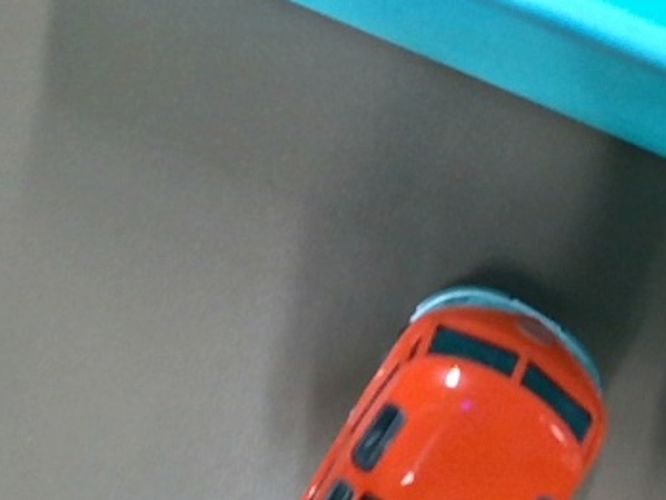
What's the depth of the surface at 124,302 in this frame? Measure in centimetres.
20.6 cm
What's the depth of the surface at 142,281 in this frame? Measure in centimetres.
20.4 cm
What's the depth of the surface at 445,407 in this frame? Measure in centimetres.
13.9 cm
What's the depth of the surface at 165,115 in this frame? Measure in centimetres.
20.2 cm
